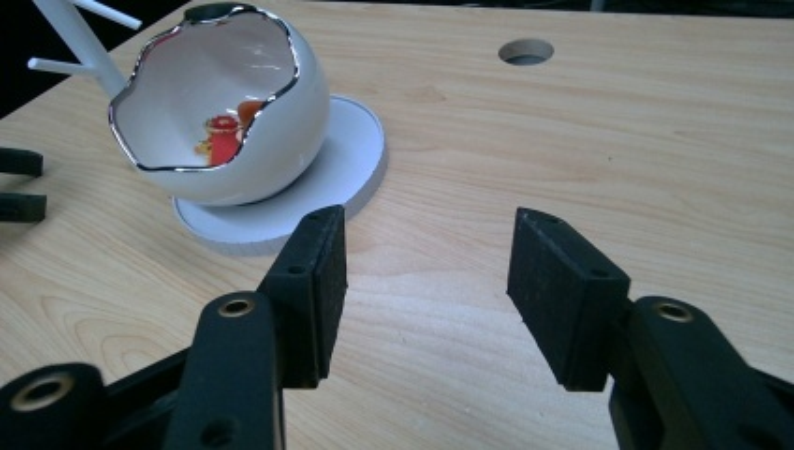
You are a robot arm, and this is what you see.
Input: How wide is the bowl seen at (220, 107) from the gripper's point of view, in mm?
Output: 123
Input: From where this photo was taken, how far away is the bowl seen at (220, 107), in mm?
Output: 318
